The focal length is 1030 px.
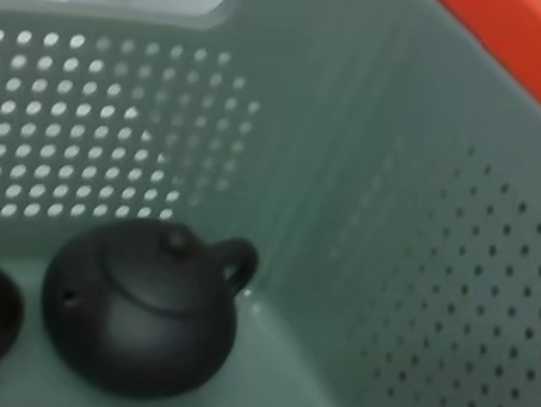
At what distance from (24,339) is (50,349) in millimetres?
11

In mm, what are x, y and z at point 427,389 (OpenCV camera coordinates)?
(61, 72, 405)

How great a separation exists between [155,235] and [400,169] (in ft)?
0.335

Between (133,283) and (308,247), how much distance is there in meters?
0.097

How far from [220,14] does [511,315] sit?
0.516 feet

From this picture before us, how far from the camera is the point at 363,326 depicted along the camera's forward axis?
0.434 m

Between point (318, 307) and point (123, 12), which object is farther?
point (318, 307)

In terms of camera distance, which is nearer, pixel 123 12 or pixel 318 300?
pixel 123 12

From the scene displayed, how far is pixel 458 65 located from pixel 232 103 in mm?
95

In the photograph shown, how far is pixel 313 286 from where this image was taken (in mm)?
461

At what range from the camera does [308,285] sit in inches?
18.28

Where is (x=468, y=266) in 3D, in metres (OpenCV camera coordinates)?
(0.073, 0.023, 0.385)

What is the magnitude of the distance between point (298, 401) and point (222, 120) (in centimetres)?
12.7

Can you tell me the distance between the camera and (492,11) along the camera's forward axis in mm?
377

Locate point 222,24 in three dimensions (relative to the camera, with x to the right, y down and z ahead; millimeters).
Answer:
(-19, -70, 402)

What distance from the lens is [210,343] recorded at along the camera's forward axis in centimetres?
40.4

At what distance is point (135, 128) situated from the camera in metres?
0.418

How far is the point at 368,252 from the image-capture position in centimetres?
43.2

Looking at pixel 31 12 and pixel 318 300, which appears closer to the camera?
pixel 31 12

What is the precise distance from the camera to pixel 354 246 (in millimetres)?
439

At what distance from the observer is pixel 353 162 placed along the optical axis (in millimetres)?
436
